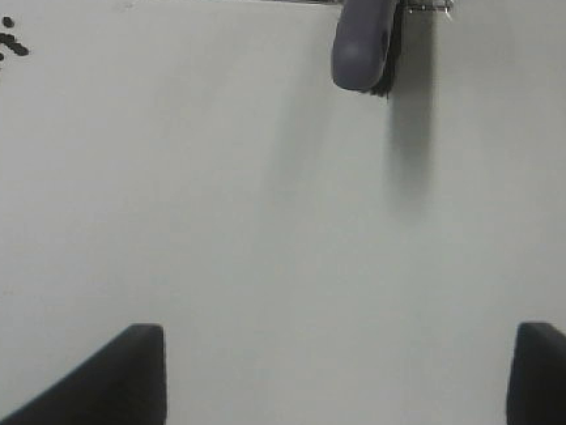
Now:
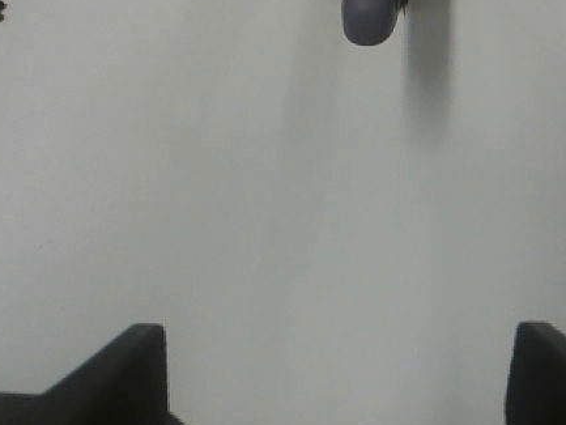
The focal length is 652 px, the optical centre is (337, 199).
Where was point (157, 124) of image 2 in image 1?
[136, 181]
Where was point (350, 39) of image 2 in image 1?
[339, 84]
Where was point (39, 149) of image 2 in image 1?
[12, 199]
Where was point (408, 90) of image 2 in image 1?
[390, 163]
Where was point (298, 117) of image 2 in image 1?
[280, 181]
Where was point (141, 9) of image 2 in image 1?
[133, 79]
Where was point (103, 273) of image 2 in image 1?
[61, 324]
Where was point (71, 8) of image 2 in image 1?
[63, 74]
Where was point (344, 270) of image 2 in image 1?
[319, 329]
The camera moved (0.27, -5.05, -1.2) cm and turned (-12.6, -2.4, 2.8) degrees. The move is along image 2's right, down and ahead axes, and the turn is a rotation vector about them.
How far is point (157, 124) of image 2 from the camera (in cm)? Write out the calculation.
In image 1: (136, 181)
Lens distortion: small
Corrected for the turn = (136, 181) rotated by (12.6, 2.4, -2.8) degrees = (156, 45)
Parallax in y = 45 - 124 = -79 px
Pixels from centre = 45 - 199 = -154 px
Depth = (focal length × move down - pixels from centre × move ahead) / parallax = (652 × (-5.05) - (-154) × (-1.2)) / (-79) = (-3292.6 - 184.8) / (-79) = -3477.4 / (-79) = 44.0 cm
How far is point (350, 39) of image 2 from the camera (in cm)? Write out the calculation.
In image 1: (339, 84)
Lens distortion: small
Corrected for the turn = (339, 84) rotated by (12.6, 2.4, -2.8) degrees = (358, -73)
Parallax in y = -73 - 39 = -112 px
Pixels from centre = -73 - 199 = -272 px
Depth = (focal length × move down - pixels from centre × move ahead) / parallax = (652 × (-5.05) - (-272) × (-1.2)) / (-112) = (-3292.6 - 326.4) / (-112) = -3619 / (-112) = 32.3 cm
